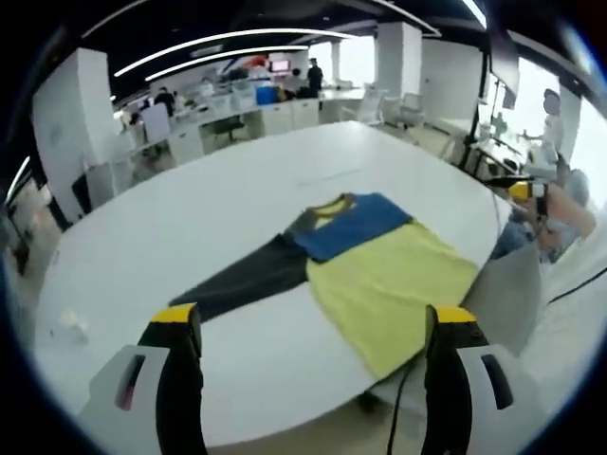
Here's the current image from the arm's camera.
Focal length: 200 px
How much farther than pixel (442,247) is pixel (483,221) from the camera, in m? Tell me briefly.
=> Pixel (483,221) sits 0.066 m further back.
Which is farther out, pixel (258,111) or pixel (226,130)? Tell me briefly.
=> Looks like pixel (226,130).
What's the camera's distance to pixel (317,286), in m? Tell me briefly.
=> Looks like 0.383 m.
Check whether the distance from the camera to pixel (387,263) is below 0.9 m. (yes/no)
=> Yes
Tell me how far into the scene pixel (248,327) sits, measured from the camera. Give it in m. Tell me briefly.
=> I'd say 0.323 m.
What is the Euclidean distance between pixel (248,327) and pixel (258,111), in m? Tell me briefly.
=> Looks like 2.513 m.
